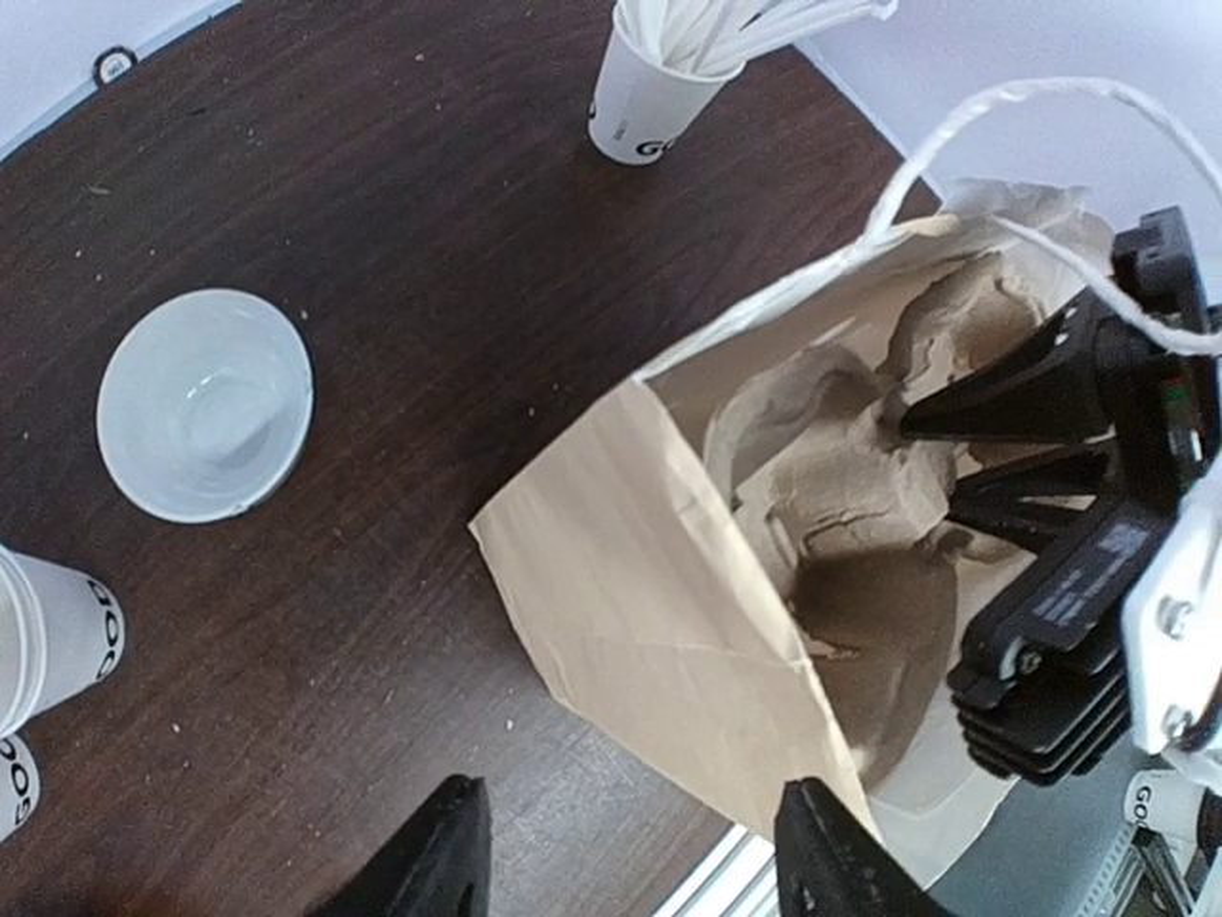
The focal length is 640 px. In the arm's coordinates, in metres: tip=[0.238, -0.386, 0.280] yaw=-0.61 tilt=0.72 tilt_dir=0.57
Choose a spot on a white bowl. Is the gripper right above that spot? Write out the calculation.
White bowl: at (205, 402)
Spot straight below the gripper: (484, 677)
Error right in the image ≈ -0.169 m
Error up in the image ≈ 0.139 m
Image right, in the arm's axes = (cos(yaw), sin(yaw)) = (cos(-0.61), sin(-0.61)) = (0.820, -0.573)
Image up, in the arm's axes = (-sin(yaw), cos(yaw)) = (0.573, 0.820)
Move = error right · image right + error up · image up = -0.169 · (0.820, -0.573) + 0.139 · (0.573, 0.820) = (-0.059, 0.211) m
Goal = tip + move = (0.238, -0.386) + (-0.059, 0.211) = (0.179, -0.175) m
Distance to move = √((-0.059)² + 0.211²) = 0.219 m
Lined up (within 0.02 m)? 0.219 ≥ 0.02, so no
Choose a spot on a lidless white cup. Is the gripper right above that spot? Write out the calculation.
Lidless white cup: at (646, 104)
Spot straight below the gripper: (484, 677)
Error right in the image ≈ 0.067 m
Error up in the image ≈ 0.344 m
Image right, in the arm's axes = (cos(yaw), sin(yaw)) = (cos(-0.61), sin(-0.61)) = (0.820, -0.573)
Image up, in the arm's axes = (-sin(yaw), cos(yaw)) = (0.573, 0.820)
Move = error right · image right + error up · image up = 0.067 · (0.820, -0.573) + 0.344 · (0.573, 0.820) = (0.252, 0.244) m
Goal = tip + move = (0.238, -0.386) + (0.252, 0.244) = (0.490, -0.142) m
Distance to move = √(0.252² + 0.244²) = 0.351 m
Lined up (within 0.02 m)? 0.351 ≥ 0.02, so no
